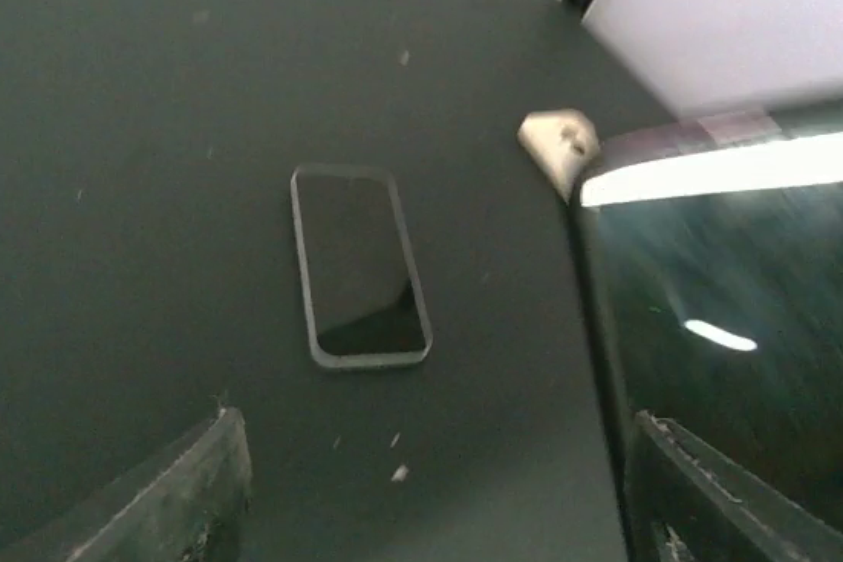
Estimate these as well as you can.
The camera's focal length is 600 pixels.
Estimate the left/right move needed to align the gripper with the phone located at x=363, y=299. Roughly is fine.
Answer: Left: 0.05 m
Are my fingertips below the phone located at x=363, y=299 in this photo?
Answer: Yes
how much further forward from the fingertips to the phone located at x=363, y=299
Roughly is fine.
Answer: 0.24 m
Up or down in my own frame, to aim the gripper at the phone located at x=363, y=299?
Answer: Down
